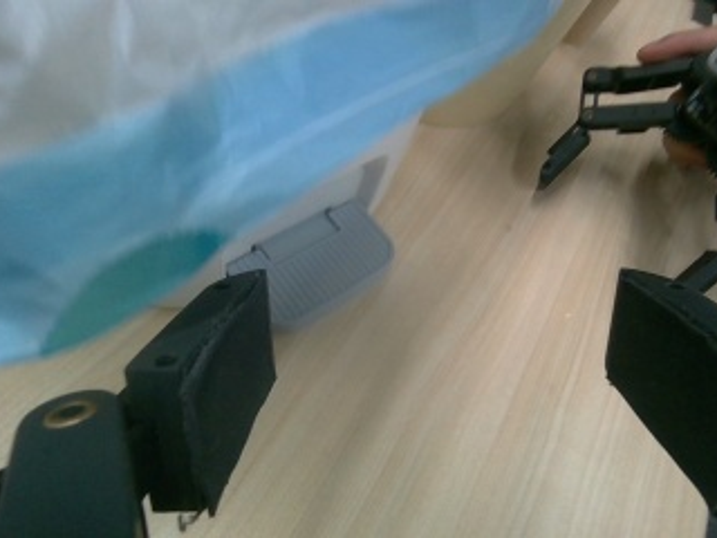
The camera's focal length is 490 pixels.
Q: Estimate depth: the spot at column 498, row 406. No need to be exact.
A: around 22cm
Q: Next: the spot at column 630, row 187 or the spot at column 175, row 402, which is closer to the camera?
A: the spot at column 175, row 402
Q: Which of the spot at column 585, row 436 and the spot at column 574, row 110 is at the greater distance from the camera?
A: the spot at column 574, row 110
Q: the camera and the spot at column 608, row 469 more than 9.1cm apart?
A: yes
Q: Work out how far the spot at column 507, row 373 is from the camera's viewpoint. No need to be exact.
A: around 23cm
Q: Between the spot at column 507, row 373 and the spot at column 585, row 436, how far is it? No need to be exact.
A: around 5cm
